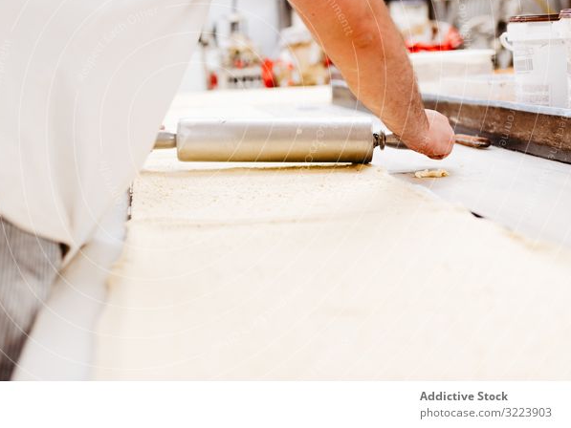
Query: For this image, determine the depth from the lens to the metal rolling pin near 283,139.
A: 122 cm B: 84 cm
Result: A
